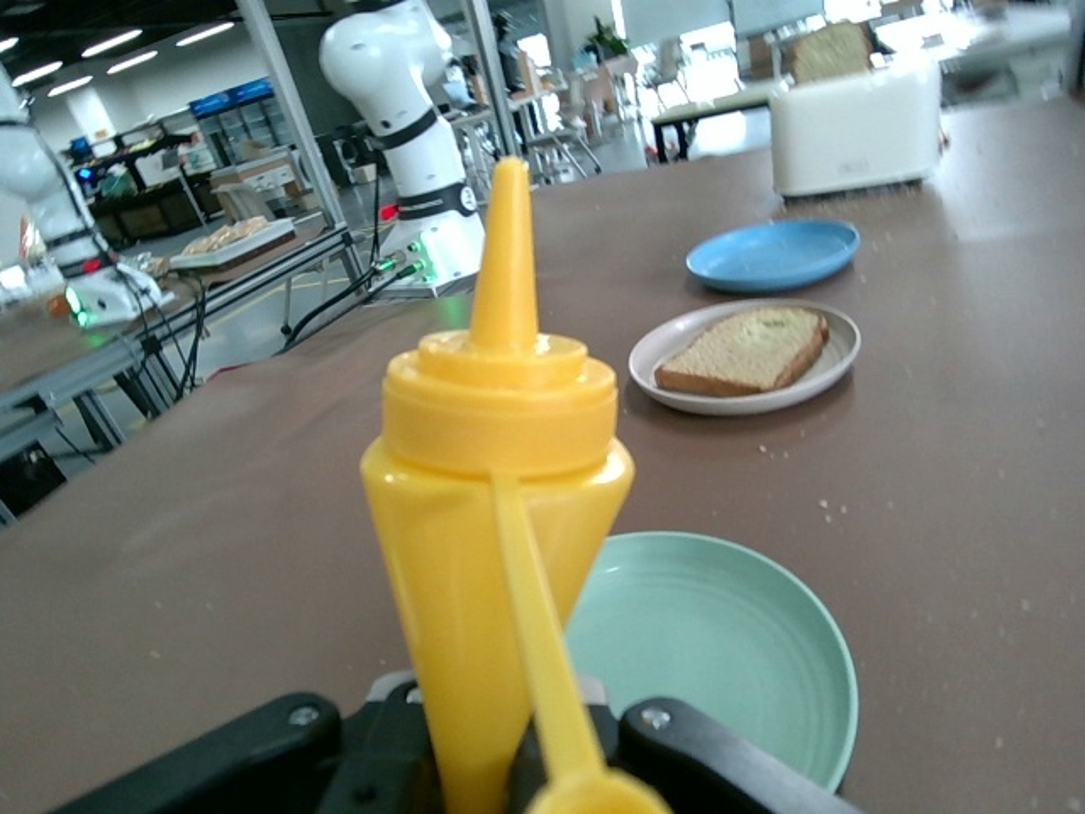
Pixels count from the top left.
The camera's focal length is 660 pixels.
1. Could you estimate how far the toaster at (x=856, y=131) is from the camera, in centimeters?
94.0 centimeters
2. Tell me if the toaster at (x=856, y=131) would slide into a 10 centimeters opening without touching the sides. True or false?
false
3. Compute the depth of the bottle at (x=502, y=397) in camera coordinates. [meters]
0.088 meters
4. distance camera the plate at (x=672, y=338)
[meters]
0.646 meters
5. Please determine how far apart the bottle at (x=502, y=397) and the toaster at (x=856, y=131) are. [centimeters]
104.5 centimeters
